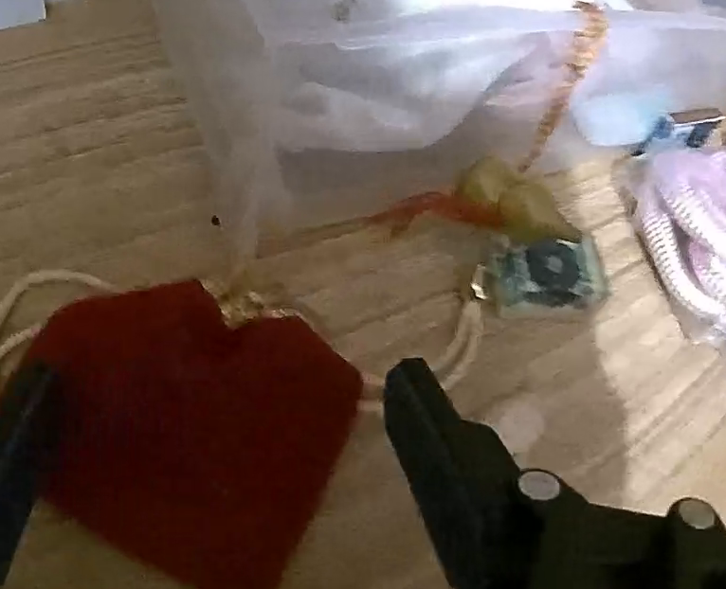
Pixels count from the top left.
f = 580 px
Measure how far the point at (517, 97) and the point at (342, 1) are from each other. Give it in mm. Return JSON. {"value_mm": 53}
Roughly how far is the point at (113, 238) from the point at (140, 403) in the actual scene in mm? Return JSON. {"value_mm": 52}
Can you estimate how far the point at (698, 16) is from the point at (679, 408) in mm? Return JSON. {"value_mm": 126}
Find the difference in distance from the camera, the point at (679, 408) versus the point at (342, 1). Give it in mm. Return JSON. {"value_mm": 40}
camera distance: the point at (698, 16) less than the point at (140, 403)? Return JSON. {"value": false}
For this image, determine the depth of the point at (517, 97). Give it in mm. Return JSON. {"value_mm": 148}
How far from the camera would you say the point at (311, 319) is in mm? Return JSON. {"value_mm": 156}
